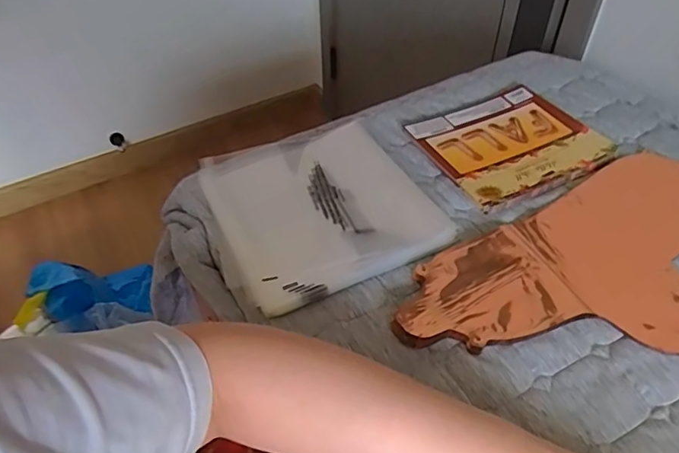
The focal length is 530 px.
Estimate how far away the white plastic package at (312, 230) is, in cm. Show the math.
Endpoints: (239, 278), (431, 199)
Physical span ≈ 22.1 cm
Span in the image = √((431 - 239)² + (278 - 199)²) = 208 px
Distance = focal length × physical span / span in the image = 530 × 22.1 / 208 = 56.3 cm
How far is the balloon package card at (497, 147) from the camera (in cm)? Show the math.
Endpoints: (405, 125), (615, 151)
Physical span ≈ 25.6 cm
Span in the image = √((615 - 405)² + (151 - 125)²) = 212 px
Distance = focal length × physical span / span in the image = 530 × 25.6 / 212 = 64.0 cm
